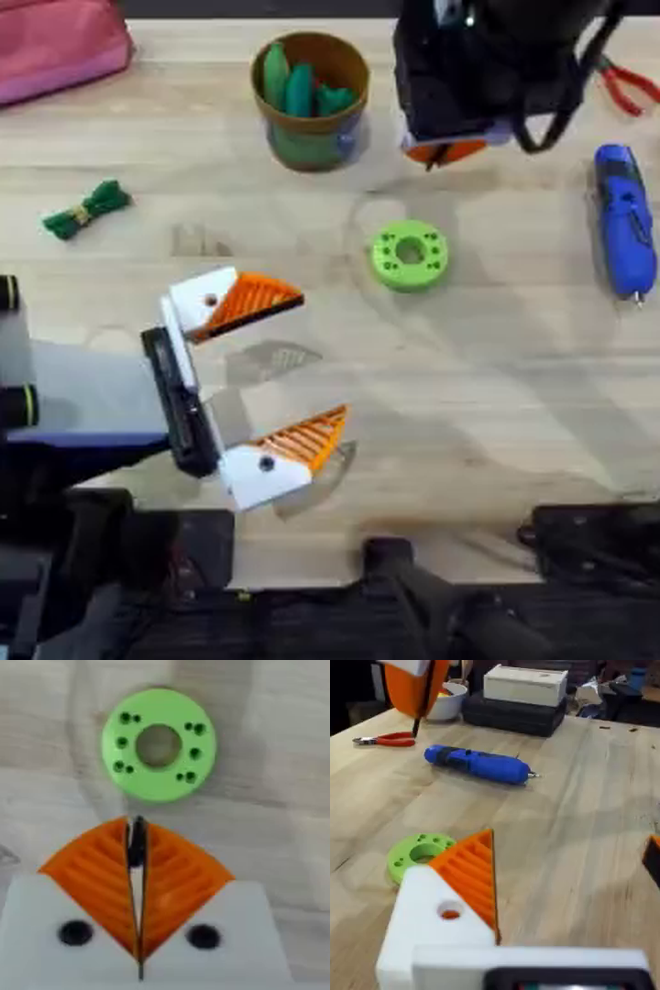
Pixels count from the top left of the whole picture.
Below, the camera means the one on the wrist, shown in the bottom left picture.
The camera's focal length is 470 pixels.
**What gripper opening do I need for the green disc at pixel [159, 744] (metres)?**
My estimate is 0.088 m.

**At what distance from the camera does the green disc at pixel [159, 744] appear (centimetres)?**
The camera is 37.9 cm from the green disc at pixel [159, 744].

